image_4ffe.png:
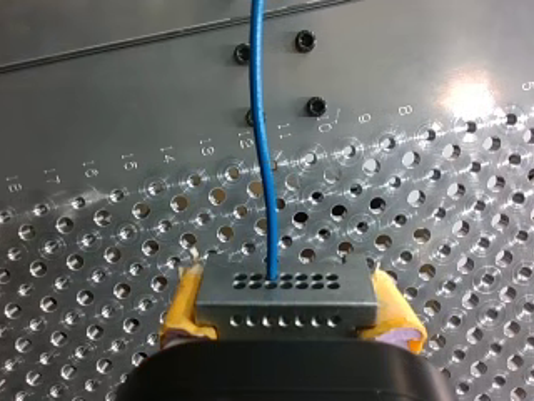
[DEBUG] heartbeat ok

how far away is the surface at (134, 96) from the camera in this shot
9.9 inches
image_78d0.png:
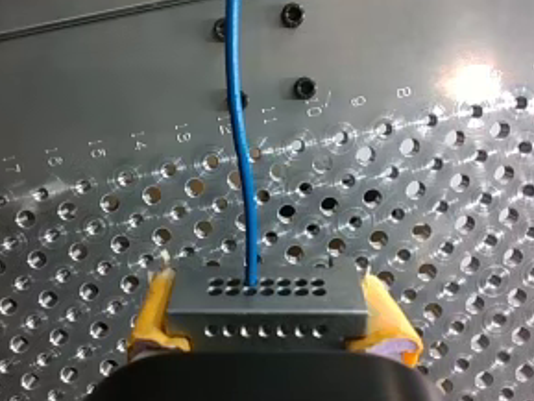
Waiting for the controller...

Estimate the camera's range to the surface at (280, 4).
9.5 inches
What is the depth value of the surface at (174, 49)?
9.6 inches
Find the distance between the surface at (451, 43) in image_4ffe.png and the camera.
9.5 inches
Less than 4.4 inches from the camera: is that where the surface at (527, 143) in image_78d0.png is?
no
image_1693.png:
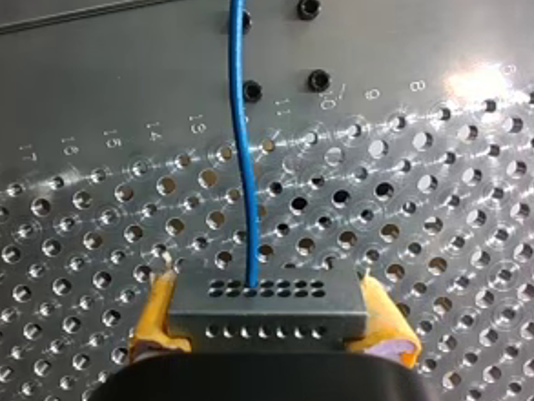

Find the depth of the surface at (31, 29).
9.6 inches
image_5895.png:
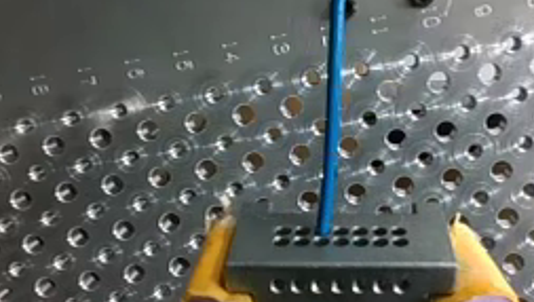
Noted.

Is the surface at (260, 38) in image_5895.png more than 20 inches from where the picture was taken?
no
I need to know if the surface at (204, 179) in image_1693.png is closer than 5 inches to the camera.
no
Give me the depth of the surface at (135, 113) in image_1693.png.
9.9 inches
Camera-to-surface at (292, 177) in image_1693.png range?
10.1 inches
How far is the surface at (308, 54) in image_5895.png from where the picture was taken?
9.9 inches
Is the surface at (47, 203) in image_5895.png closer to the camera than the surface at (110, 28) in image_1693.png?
no
